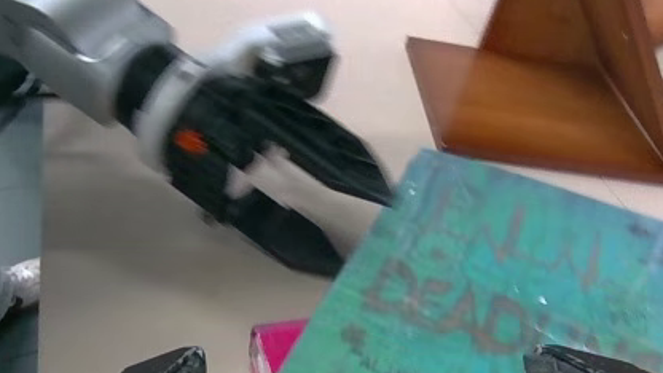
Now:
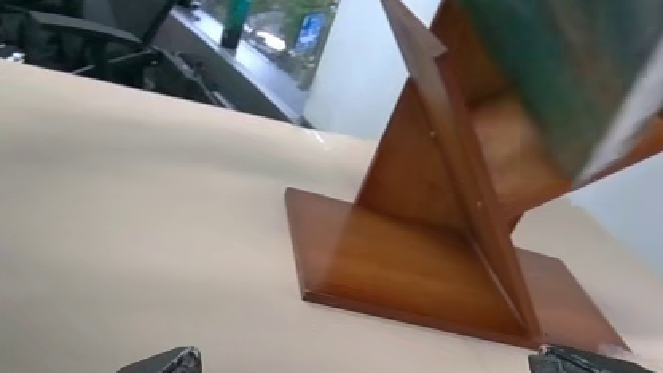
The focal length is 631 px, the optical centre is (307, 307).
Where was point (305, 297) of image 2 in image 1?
[440, 149]
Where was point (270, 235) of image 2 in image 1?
[396, 89]
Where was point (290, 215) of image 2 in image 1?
[415, 67]
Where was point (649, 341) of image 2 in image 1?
out of view
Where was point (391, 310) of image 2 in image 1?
[526, 156]
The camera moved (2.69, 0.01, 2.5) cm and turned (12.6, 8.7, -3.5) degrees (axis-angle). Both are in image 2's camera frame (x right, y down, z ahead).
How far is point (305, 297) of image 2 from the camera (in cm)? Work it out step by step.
Same point in image 1: (440, 149)
Lens distortion: small
Corrected for the turn = (440, 149) rotated by (-12.6, -8.7, 3.5) degrees = (344, 298)
Shift in x = 344 - 305 = 39 px
Pixels from centre = 344 - 307 = 37 px
Depth = (focal length * move right - pixels from centre * move ahead) / shift = (631 * 2.69 - 37 * 2.5) / 39 = (1697.39 - 92.5) / 39 = 1604.89 / 39 = 41.2 cm
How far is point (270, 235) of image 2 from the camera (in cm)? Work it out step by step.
Same point in image 1: (396, 89)
Lens distortion: small
Corrected for the turn = (396, 89) rotated by (-12.6, -8.7, 3.5) degrees = (306, 240)
Shift in x = 306 - 270 = 36 px
Pixels from centre = 306 - 307 = -1 px
Depth = (focal length * move right - pixels from centre * move ahead) / shift = (631 * 2.69 - (-1) * 2.5) / 36 = (1697.39 - (-2.5)) / 36 = 1699.89 / 36 = 47.2 cm
